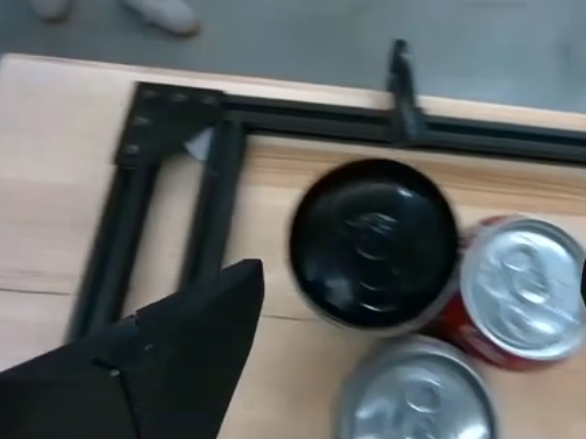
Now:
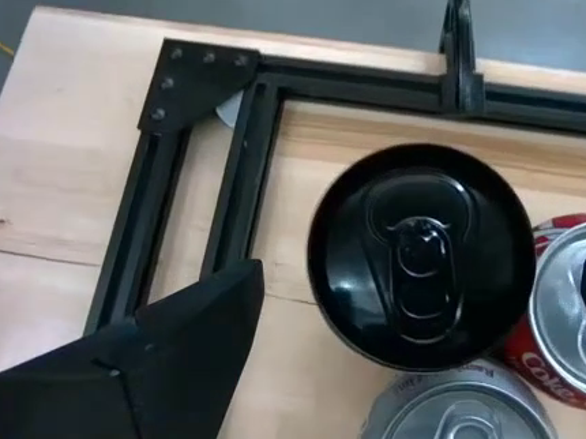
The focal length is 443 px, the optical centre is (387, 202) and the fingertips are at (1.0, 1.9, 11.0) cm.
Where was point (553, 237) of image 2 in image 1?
[482, 233]
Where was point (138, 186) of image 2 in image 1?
[113, 215]
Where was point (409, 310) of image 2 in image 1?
[368, 284]
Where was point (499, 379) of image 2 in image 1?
[443, 349]
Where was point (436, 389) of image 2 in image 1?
[395, 359]
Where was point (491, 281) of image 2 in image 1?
[431, 263]
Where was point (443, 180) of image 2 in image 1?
[392, 187]
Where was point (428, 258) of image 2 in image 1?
[381, 245]
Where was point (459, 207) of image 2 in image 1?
[405, 207]
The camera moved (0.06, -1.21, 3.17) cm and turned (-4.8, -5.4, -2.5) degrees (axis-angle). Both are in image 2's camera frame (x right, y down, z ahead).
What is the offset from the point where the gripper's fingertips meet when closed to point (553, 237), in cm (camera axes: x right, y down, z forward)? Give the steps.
Same point in image 1: (482, 233)
Lens distortion: small
With the camera's turn undone = (482, 233) rotated by (4.8, 5.4, 2.5) degrees = (526, 201)
Parallax in y = 201 - 237 = -36 px
Pixels from centre = 201 - 202 = -1 px
Depth = (focal length × move down - pixels from centre × move ahead) / parallax = (443 × (-1.21) - (-1) × 3.17) / (-36) = (-536.03 - (-3.17)) / (-36) = -532.86 / (-36) = 14.8 cm
Right of the camera = (x - centre x) × depth / focal length = (553 - 387) × 14.8 / 443 = 5.5 cm
Down from the camera = (y - centre y) × depth / focal length = (237 - 202) × 14.8 / 443 = 1.2 cm
Offset = (right, down, depth) - fingertips = (5.5, 1.2, 14.8) - (1.0, 1.9, 11.0) = (4.5, -0.7, 3.8) cm
If I closed now, would that point be between the fingertips? no
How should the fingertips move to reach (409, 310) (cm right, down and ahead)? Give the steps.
Same point in image 1: (368, 284)
Lens distortion: small
With the camera's turn undone = (368, 284) rotated by (4.8, 5.4, 2.5) degrees = (407, 246)
Parallax in y = 246 - 310 = -64 px
Pixels from centre = 246 - 202 = 44 px
Depth = (focal length × move down - pixels from centre × move ahead) / parallax = (443 × (-1.21) - 44 × 3.17) / (-64) = (-536.03 - 139.48) / (-64) = -675.51 / (-64) = 10.6 cm
Right of the camera = (x - centre x) × depth / focal length = (409 - 387) × 10.6 / 443 = 0.5 cm
Down from the camera = (y - centre y) × depth / focal length = (310 - 202) × 10.6 / 443 = 2.6 cm
Offset = (right, down, depth) - fingertips = (0.5, 2.6, 10.6) - (1.0, 1.9, 11.0) = (-0.5, 0.7, -0.4) cm
If I closed now, would that point be between the fingertips? yes
